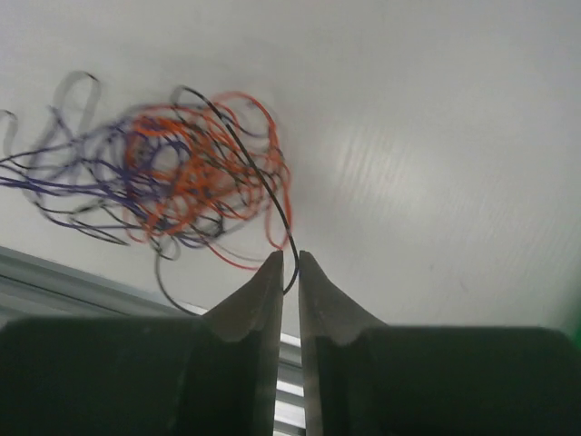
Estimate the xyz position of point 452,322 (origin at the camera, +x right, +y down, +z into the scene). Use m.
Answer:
(0.127, 0.083, 0.283)

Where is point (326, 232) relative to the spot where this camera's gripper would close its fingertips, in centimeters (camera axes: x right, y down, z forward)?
(2.6, -0.8, 12.2)

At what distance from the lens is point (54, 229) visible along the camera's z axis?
27.4cm

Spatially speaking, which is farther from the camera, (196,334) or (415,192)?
(415,192)

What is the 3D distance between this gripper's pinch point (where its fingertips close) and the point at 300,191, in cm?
12.3

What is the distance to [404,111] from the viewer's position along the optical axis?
0.839 ft

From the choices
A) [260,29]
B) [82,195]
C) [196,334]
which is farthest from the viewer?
[82,195]

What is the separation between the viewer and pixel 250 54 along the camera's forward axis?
9.88 inches

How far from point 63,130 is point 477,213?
31.7 centimetres

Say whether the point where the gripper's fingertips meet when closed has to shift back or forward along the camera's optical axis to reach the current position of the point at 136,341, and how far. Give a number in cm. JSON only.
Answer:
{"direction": "back", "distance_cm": 11.6}

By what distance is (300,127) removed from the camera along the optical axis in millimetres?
259

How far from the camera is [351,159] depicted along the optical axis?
0.262 metres

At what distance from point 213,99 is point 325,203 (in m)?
0.111

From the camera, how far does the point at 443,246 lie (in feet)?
0.891

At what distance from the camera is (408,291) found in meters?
0.278

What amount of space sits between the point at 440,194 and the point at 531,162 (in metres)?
0.070

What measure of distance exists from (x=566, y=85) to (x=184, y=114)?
0.275m

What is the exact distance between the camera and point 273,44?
250 millimetres

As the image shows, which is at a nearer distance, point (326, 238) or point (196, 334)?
point (196, 334)

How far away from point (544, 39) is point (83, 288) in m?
0.391

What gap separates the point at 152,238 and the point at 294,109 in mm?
146

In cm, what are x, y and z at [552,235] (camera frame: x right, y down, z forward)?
(19.8, 1.3, 27.0)

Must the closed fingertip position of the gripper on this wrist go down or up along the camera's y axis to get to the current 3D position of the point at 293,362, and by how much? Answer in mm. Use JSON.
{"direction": "down", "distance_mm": 101}

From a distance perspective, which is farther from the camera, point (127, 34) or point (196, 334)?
point (127, 34)

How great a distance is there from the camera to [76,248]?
0.276 metres

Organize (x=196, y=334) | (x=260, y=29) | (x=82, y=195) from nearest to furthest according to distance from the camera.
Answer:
1. (x=196, y=334)
2. (x=260, y=29)
3. (x=82, y=195)

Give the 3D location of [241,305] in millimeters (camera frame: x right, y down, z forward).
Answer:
(-13, 22, 89)
